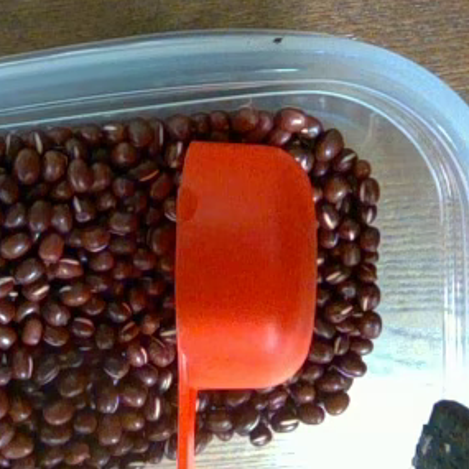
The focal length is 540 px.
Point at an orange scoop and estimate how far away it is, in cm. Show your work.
Location: (244, 204)
Endpoints: (178, 334), (311, 334)
Apparent size = 311 - 178 = 133 px
Actual size: about 2.8 cm
Distance from the camera = focal length * actual size / apparent size = 540 * 2.8 / 133 = 11.4 cm
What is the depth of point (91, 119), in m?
0.123
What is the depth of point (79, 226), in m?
0.125
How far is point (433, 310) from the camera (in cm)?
18.2
